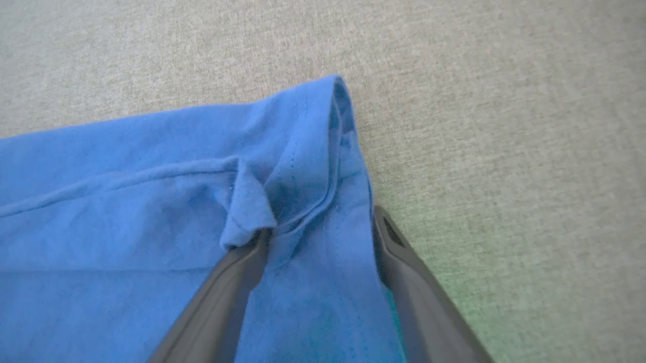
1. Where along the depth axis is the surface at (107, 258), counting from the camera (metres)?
approximately 0.096 meters
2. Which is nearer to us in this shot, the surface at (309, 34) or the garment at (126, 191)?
the garment at (126, 191)
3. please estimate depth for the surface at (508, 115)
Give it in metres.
approximately 0.100 meters
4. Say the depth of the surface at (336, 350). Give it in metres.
approximately 0.086 meters
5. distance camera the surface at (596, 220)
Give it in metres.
approximately 0.089 meters
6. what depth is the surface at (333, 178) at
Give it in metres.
approximately 0.092 meters
